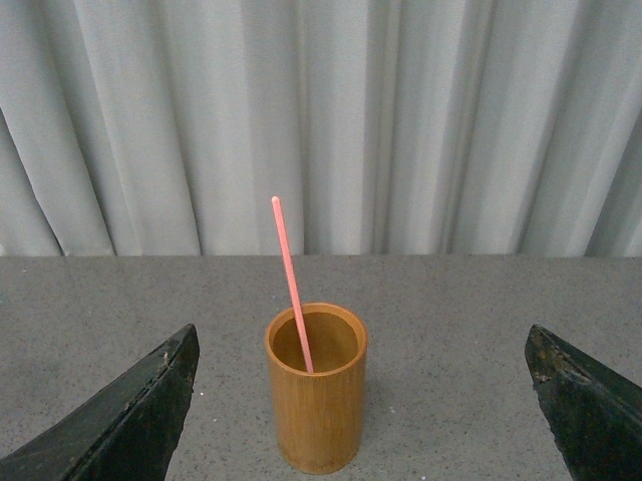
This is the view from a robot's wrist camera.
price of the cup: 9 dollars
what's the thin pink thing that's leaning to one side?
a stick, maybe a straw or chopstick
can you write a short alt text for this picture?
a brown cup with a thin pink stick in it stands on a grey surface in front of a pale curtain.
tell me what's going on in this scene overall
a brown cylindrical cup stands on a plain grey surface with a thin pink stick poking out of it. there's a light grey pleated curtain behind it, and two dark, textured gripper fingers come in from the lower left and right.
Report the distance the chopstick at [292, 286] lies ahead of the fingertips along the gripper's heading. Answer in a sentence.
In the pointing direction, the distance still to close between the jaws and the chopstick at [292, 286] is 197mm.
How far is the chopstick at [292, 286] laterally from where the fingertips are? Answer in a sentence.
The horizontal offset in the image from the tool tip to the chopstick at [292, 286] is 33mm to the left.
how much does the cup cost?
9 dollars
